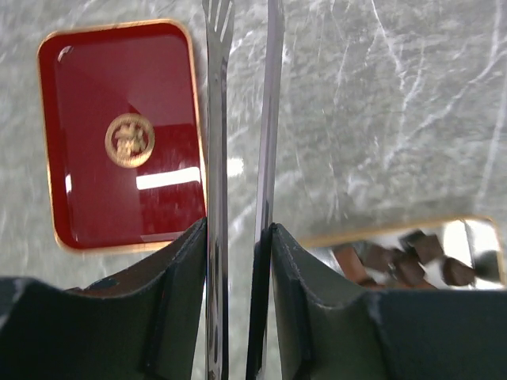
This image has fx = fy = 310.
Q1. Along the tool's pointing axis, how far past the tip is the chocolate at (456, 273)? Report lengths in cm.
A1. 6.3 centimeters or so.

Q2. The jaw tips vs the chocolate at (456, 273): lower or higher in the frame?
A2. The jaw tips are higher in the frame.

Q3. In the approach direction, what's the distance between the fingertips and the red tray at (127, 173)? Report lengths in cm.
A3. 15.2 centimeters from the fingertips.

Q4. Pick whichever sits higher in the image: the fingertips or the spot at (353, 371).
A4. The fingertips are higher in the image.

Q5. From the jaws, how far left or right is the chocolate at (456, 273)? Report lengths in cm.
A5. 22.4 centimeters right, more or less.

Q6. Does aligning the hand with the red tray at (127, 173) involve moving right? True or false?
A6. false

